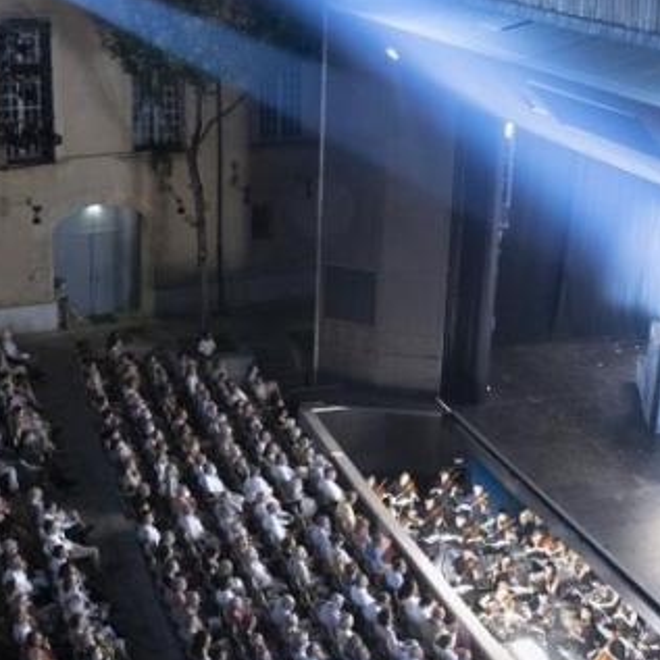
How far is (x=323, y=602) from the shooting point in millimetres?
15824

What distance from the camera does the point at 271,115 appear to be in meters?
27.5

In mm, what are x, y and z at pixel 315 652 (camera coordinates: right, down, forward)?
(-163, 3540, 14496)

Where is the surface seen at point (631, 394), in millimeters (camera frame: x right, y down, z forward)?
(5140, 1097, 22670)

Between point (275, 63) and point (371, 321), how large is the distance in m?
5.89

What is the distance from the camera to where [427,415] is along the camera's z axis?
73.8 ft

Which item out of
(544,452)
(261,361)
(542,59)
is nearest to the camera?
(542,59)

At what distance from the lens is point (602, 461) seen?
20.2 meters

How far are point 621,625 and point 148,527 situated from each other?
20.3 ft

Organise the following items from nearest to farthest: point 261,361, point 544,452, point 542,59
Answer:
point 542,59 < point 544,452 < point 261,361

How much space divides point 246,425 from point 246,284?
26.8ft

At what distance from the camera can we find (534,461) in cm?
2023

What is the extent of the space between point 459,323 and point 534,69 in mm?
7573

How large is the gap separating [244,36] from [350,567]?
12.1 metres

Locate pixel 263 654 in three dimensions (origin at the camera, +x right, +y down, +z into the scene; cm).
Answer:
(-72, 350, 1422)

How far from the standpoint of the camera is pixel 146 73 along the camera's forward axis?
24.8 metres

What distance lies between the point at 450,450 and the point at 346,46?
7.07 meters

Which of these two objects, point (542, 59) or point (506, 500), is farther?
point (506, 500)

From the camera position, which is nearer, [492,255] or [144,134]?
[492,255]

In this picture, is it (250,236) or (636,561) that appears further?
(250,236)

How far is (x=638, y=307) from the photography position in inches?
989

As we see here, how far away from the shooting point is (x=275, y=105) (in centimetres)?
2748

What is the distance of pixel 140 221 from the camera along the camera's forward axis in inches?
1061
